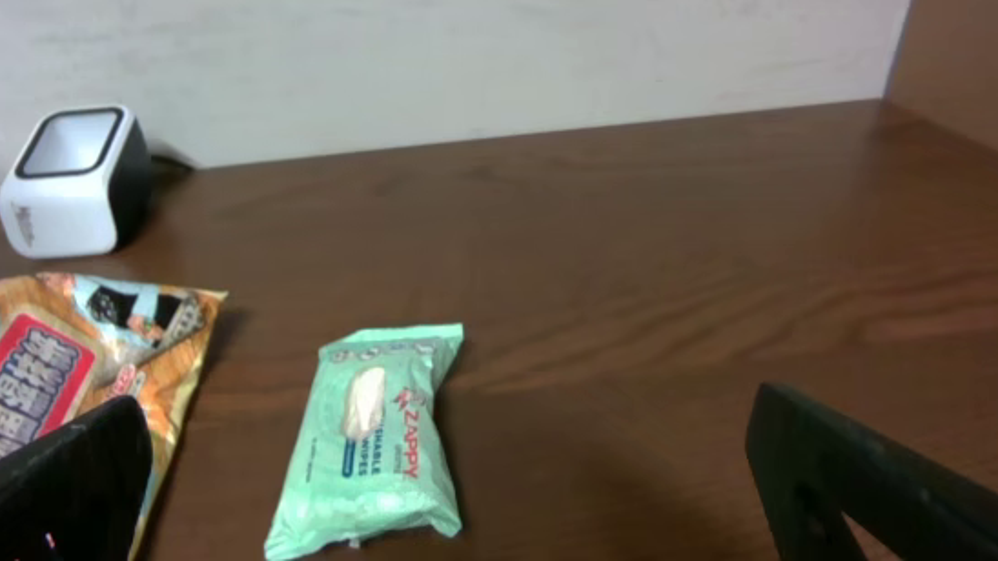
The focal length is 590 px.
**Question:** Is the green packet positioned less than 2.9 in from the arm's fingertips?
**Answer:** No.

